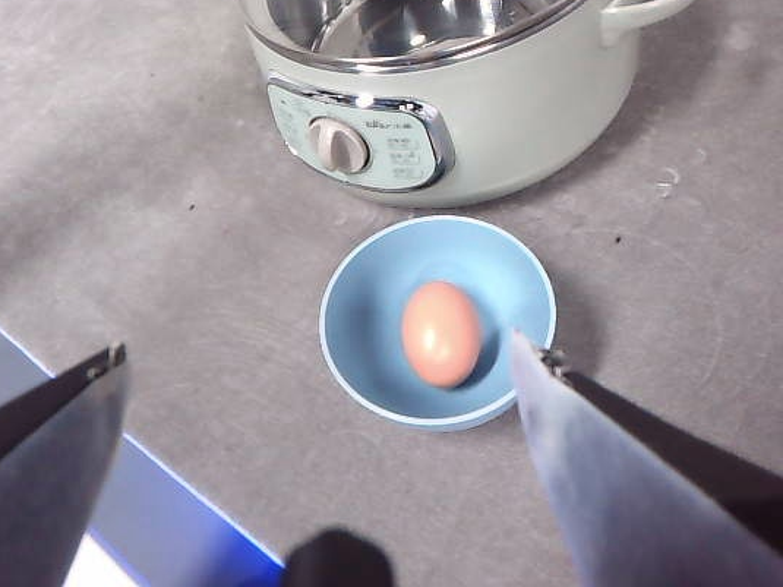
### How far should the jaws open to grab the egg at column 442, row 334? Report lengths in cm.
4.2 cm or so.

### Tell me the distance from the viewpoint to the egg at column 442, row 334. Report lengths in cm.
Looks like 34.9 cm.

